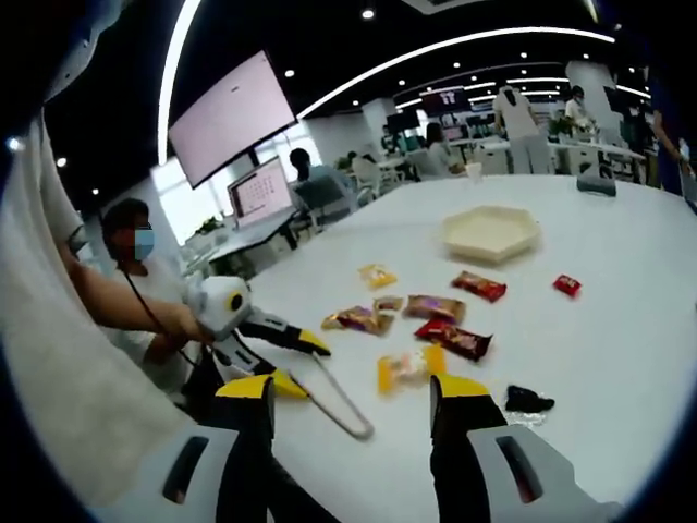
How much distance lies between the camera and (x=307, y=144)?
4.846 m

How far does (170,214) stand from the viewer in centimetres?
323.9

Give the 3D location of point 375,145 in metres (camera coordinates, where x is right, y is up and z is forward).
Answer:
(0.622, 3.462, 5.742)

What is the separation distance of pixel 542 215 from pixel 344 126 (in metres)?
6.202

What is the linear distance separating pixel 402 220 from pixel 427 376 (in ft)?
1.748

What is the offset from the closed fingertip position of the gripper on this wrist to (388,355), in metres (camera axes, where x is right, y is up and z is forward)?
(0.032, -0.049, 0.136)

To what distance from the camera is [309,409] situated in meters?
0.226

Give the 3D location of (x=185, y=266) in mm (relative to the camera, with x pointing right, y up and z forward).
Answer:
(-1596, 33, 1786)

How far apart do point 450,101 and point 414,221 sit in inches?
105.37

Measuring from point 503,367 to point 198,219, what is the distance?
4786mm

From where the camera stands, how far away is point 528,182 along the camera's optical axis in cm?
64.7

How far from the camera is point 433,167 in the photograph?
6.616 ft

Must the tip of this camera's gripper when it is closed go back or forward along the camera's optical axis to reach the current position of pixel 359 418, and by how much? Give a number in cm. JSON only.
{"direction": "forward", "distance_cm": 7.1}

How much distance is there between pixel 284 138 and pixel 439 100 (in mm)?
3661

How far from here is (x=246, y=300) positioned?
0.273 metres

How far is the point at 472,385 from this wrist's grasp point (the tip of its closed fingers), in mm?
60

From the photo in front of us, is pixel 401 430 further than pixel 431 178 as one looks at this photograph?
No

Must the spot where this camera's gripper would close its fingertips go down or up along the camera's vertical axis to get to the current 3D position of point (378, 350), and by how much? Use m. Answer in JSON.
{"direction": "down", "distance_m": 0.046}

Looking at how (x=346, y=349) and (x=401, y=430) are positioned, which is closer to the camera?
(x=401, y=430)

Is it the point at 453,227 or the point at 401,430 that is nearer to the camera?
the point at 401,430

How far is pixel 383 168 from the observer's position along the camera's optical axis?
3.316 meters

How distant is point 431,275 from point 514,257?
0.157 m

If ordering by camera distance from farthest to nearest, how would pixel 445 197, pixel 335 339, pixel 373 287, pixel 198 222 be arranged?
1. pixel 198 222
2. pixel 445 197
3. pixel 373 287
4. pixel 335 339

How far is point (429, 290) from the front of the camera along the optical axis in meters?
0.348

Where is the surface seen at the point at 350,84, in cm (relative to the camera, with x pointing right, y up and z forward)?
(-5.2, 359.5, 341.0)

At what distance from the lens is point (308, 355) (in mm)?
308

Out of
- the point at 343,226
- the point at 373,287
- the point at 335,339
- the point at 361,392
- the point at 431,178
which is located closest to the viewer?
the point at 361,392
